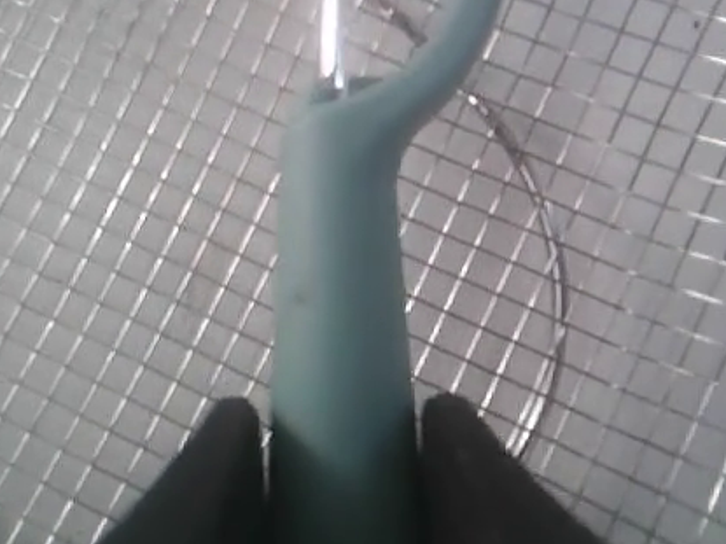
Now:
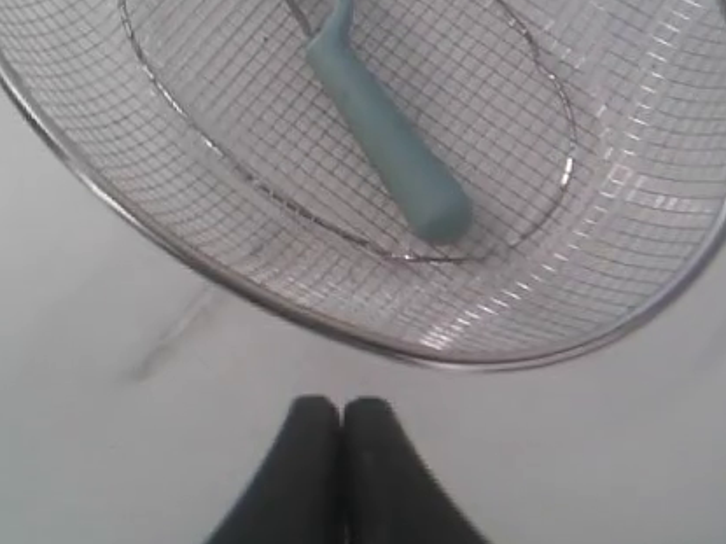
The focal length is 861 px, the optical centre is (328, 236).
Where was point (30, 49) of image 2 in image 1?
out of view
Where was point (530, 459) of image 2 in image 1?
out of view
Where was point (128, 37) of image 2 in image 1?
out of view
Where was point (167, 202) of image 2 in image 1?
out of view
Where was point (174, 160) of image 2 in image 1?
out of view
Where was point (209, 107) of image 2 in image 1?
out of view
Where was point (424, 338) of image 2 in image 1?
out of view
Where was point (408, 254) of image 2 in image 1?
out of view
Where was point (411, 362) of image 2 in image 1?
out of view
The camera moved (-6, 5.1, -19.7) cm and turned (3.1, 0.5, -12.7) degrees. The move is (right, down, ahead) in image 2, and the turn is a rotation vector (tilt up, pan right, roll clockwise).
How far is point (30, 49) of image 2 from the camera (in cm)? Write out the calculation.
In image 1: out of view, so can't triangulate
Depth by eye ≈ 32.6 cm
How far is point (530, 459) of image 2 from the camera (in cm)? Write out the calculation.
In image 1: out of view, so can't triangulate
Depth by eye ≈ 33.2 cm
